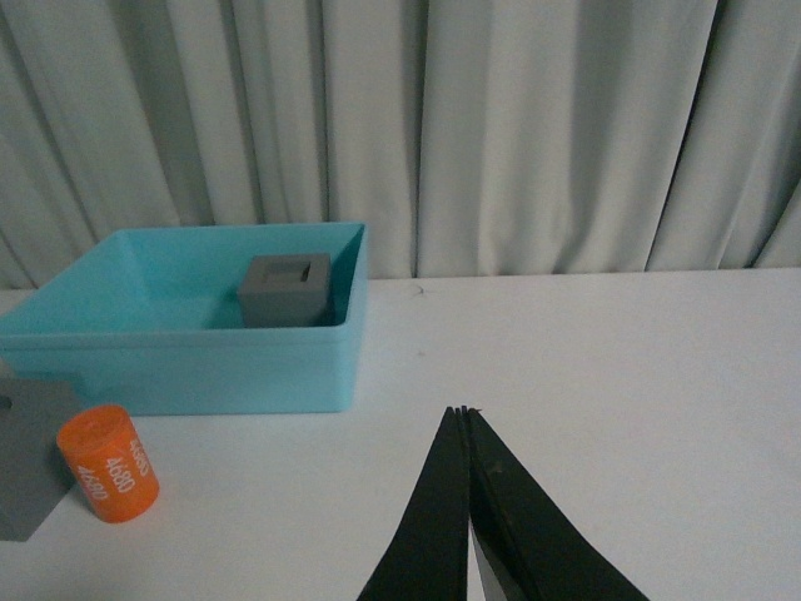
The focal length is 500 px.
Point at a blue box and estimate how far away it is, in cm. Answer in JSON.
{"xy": [115, 322], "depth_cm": 58.9}
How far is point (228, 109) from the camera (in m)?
0.57
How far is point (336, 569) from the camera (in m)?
0.34
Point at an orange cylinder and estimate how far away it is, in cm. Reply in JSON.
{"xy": [98, 443], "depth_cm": 34.0}
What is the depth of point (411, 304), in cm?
64.2
